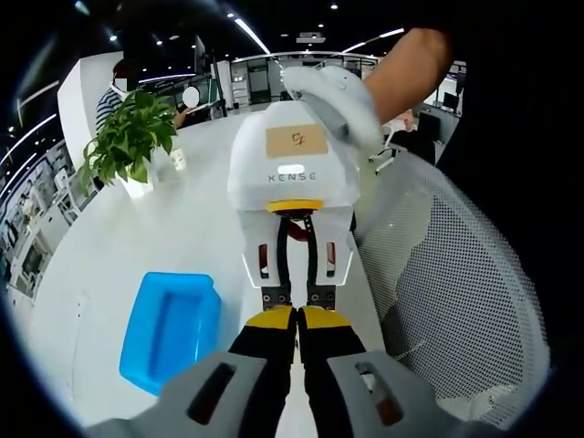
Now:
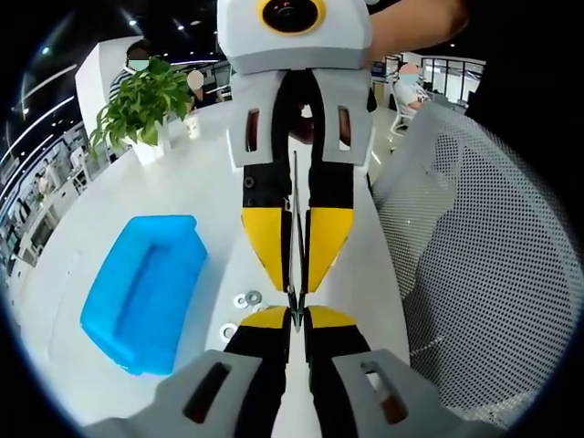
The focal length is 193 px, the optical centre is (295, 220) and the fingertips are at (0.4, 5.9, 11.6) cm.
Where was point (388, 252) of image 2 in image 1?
[367, 281]
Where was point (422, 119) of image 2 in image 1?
[400, 166]
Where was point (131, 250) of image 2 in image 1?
[151, 302]
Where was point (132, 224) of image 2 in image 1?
[149, 280]
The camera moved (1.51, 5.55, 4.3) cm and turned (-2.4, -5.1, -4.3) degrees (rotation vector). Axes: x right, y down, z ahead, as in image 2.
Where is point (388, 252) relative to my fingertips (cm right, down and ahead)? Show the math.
Same point in image 1: (367, 281)
Lens distortion: too large to triangulate
Estimated depth ~ 19.5 cm
Right of the camera ~ 10.3 cm
Down from the camera ~ 3.6 cm
From the fingertips = (right, down, depth) - fingertips = (10.3, 3.6, 19.5) - (0.4, 5.9, 11.6) = (9.9, -2.3, 7.9) cm
Between the fingers? no
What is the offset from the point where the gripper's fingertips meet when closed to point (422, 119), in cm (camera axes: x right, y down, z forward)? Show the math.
Same point in image 1: (400, 166)
Lens distortion: too large to triangulate
Estimated depth ~ 18.5 cm
Right of the camera ~ 16.4 cm
Down from the camera ~ -13.1 cm
From the fingertips = (right, down, depth) - fingertips = (16.4, -13.1, 18.5) - (0.4, 5.9, 11.6) = (16.0, -19.0, 6.9) cm
Between the fingers? no
